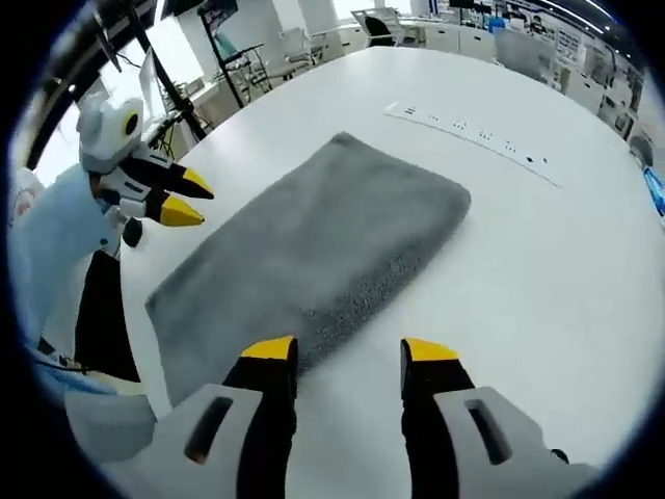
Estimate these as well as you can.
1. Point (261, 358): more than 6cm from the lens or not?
yes
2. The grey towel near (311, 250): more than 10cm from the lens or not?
yes
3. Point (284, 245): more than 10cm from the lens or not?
yes
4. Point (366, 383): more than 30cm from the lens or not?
no
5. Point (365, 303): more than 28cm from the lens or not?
no
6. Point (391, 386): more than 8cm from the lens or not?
yes
